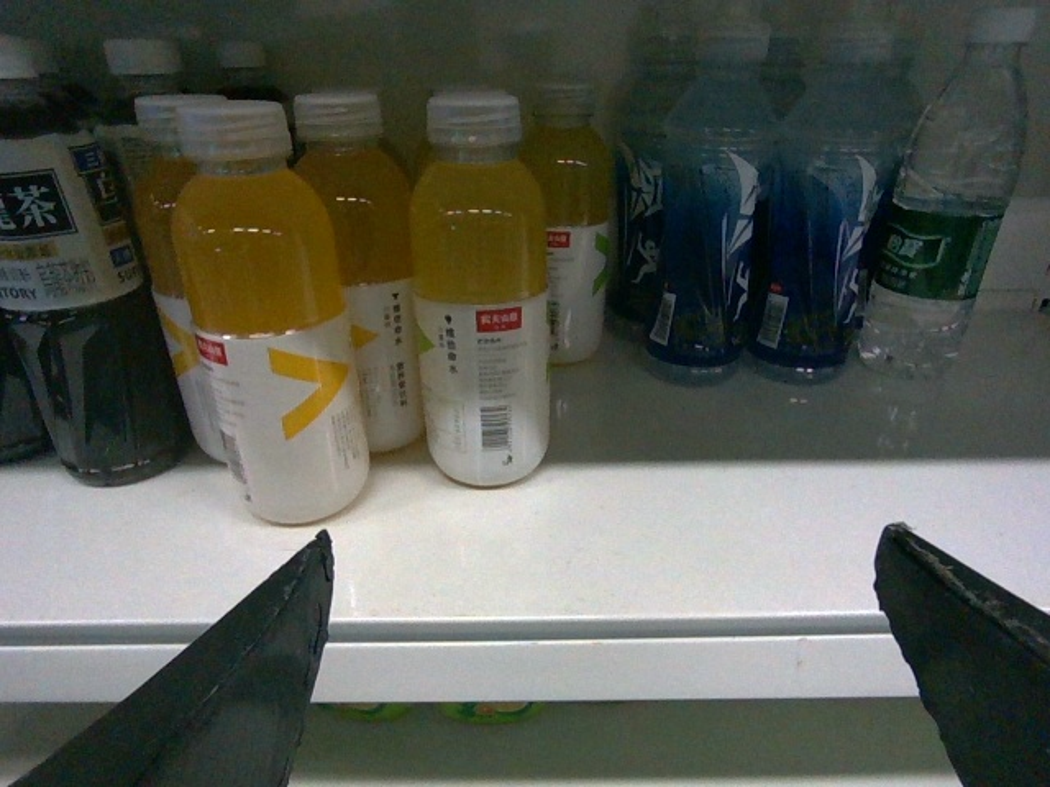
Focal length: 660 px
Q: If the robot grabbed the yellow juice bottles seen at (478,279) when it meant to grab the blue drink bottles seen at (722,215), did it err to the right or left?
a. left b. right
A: a. left
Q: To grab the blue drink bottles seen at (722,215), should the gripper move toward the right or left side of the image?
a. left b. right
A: b. right
